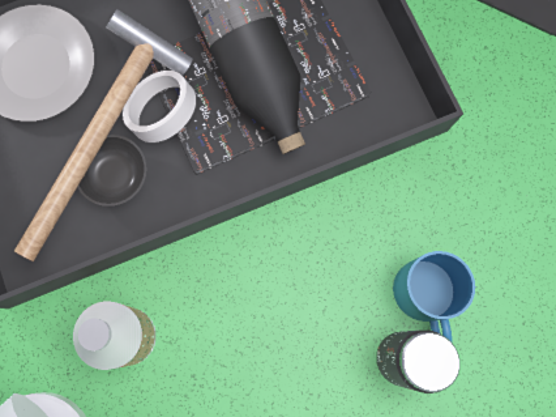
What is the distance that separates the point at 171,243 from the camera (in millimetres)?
915

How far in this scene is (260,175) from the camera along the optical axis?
93.2 centimetres

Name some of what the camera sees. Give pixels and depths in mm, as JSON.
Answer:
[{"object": "bottle", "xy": [114, 336], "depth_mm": 718}, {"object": "hammer", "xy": [101, 123], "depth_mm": 846}]

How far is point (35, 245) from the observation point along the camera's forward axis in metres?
0.818

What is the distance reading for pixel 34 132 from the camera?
93.1cm

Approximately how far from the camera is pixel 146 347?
828 millimetres

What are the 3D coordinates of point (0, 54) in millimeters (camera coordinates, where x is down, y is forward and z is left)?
(-206, 942, 372)

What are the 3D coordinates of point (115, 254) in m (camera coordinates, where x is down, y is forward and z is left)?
(0.053, 0.835, 0.188)

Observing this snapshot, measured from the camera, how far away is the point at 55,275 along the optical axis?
82.8 cm

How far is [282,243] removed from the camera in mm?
921

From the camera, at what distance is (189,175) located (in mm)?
929
